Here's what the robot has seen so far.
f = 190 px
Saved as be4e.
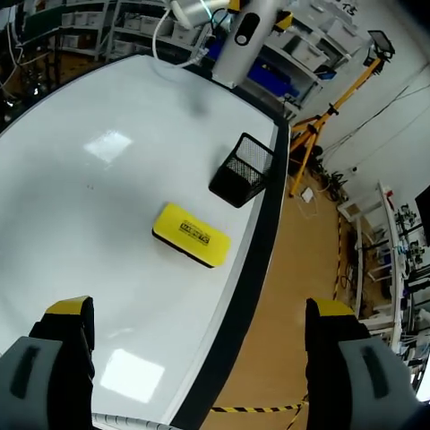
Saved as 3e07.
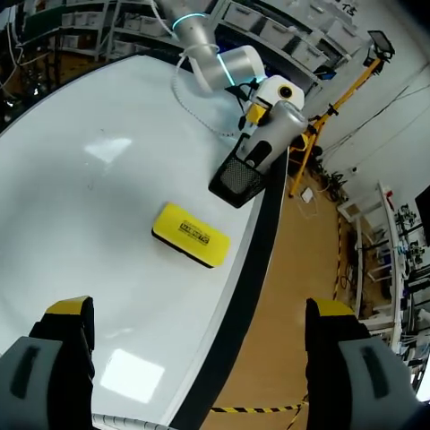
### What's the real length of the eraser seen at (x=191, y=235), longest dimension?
11.4 cm

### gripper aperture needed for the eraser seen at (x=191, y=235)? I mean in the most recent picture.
5.4 cm

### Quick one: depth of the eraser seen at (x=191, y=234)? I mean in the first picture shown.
26.4 cm

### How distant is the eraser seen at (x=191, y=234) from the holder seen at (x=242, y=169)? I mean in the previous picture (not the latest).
12.0 cm

